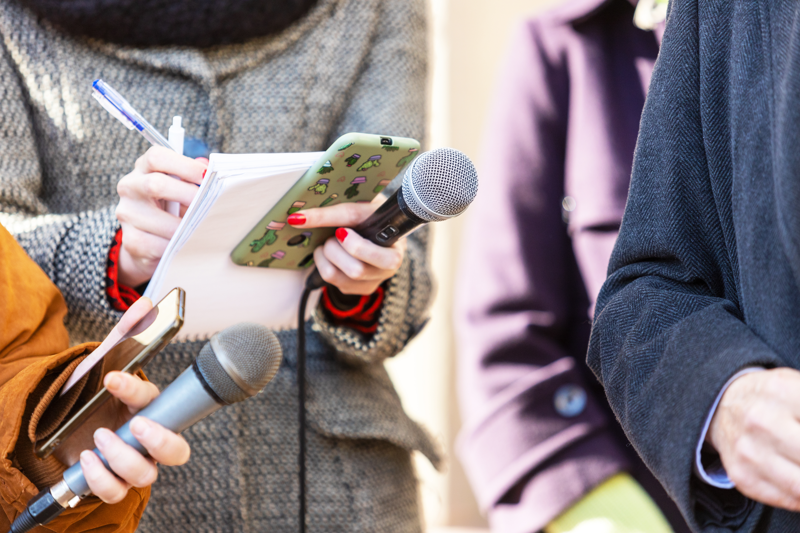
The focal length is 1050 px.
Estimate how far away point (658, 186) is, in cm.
71.6
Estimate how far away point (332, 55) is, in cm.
103.2
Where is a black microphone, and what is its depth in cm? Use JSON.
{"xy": [419, 199], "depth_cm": 74.9}
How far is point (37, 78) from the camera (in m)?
0.929
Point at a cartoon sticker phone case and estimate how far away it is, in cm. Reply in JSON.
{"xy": [323, 189], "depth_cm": 79.8}
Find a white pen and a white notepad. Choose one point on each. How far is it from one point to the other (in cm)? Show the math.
White pen: pixel (140, 126), depth: about 80.0 cm
White notepad: pixel (216, 243), depth: about 80.6 cm
Difference across the image: about 10.5 cm
Depth difference = 80.6 - 80.0 = 0.6 cm
Straight-line distance = sqrt(difference across the image^2 + depth difference^2) = sqrt(10.5^2 + 0.6^2) = 10.5 cm
